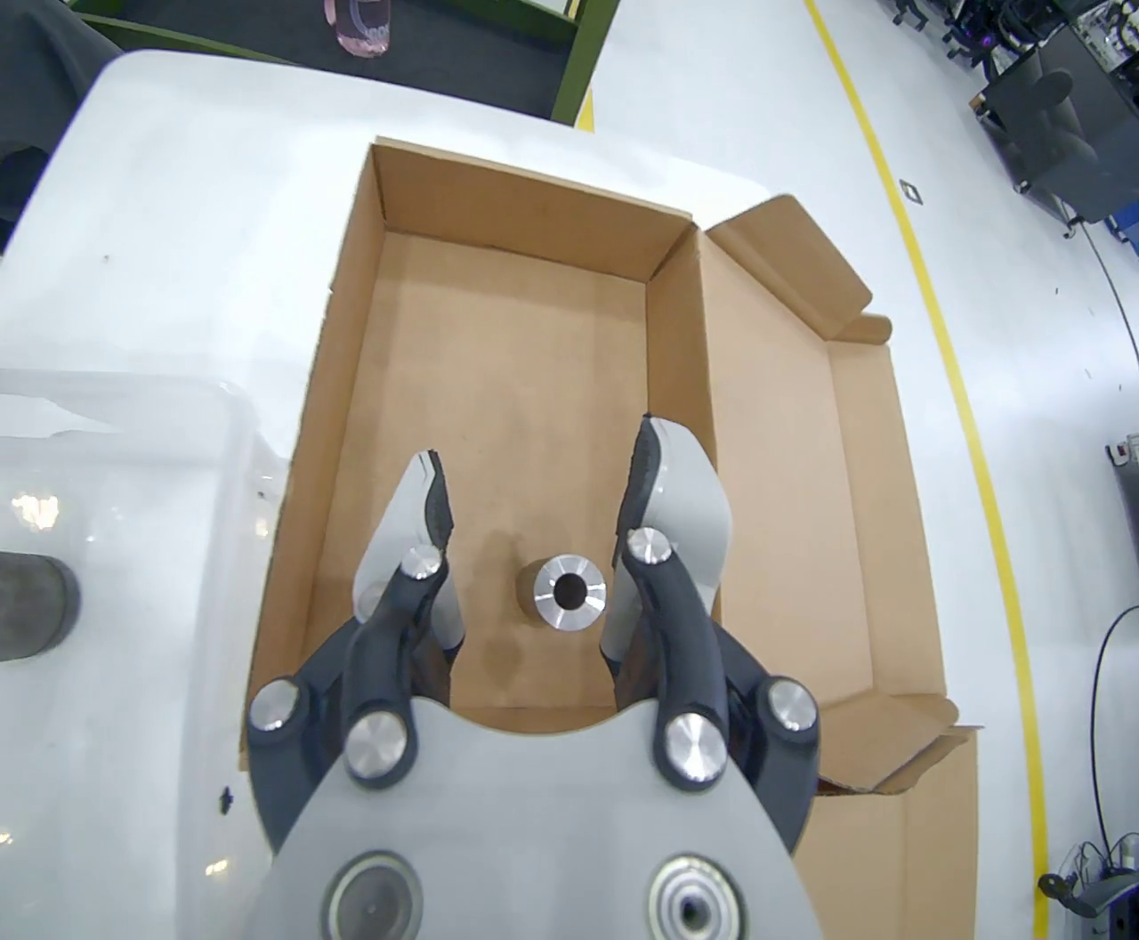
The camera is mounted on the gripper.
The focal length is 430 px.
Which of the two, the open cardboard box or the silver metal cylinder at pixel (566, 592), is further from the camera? the open cardboard box
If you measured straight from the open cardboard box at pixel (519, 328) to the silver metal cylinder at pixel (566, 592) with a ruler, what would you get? I'd say 7.3 inches.
